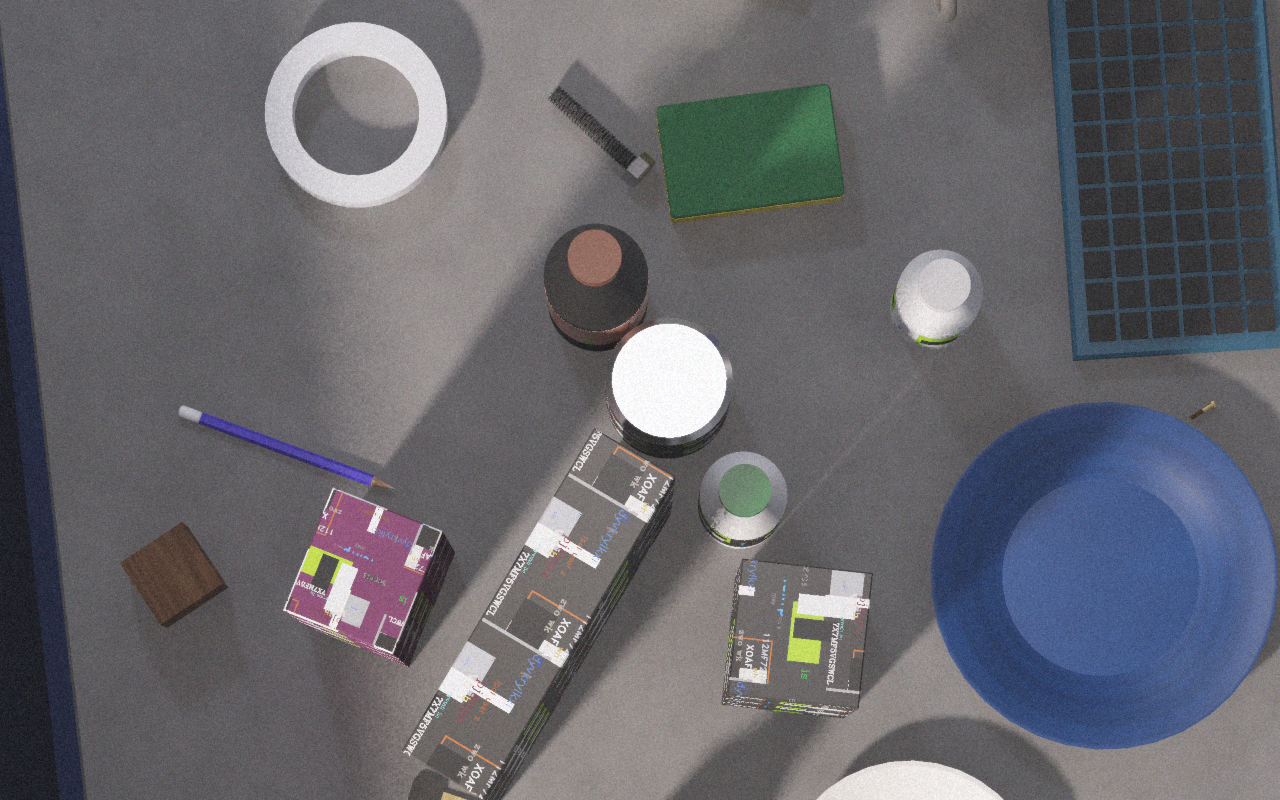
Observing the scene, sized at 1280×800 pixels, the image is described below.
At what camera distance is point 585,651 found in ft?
9.57

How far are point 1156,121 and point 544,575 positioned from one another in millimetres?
544

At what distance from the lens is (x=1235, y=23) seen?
300.4cm

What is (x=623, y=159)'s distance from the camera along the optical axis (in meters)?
3.00

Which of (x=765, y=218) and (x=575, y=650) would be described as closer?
(x=575, y=650)

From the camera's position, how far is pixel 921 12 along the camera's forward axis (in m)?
3.02

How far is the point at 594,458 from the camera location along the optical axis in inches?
105.98

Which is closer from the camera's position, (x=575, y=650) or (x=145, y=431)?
(x=575, y=650)

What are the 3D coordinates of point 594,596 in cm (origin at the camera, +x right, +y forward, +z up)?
(-2.4, 268.5, -10.5)

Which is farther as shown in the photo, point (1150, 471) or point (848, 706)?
point (1150, 471)

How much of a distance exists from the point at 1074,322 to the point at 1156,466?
99mm

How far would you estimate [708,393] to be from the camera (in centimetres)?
289.1

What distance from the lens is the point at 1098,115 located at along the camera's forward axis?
299.9 cm

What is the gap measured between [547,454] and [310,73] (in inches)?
10.61

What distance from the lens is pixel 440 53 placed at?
9.906ft

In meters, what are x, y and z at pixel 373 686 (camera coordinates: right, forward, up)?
(-0.159, 2.985, -0.171)

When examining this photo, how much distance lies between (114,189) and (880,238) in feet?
1.51
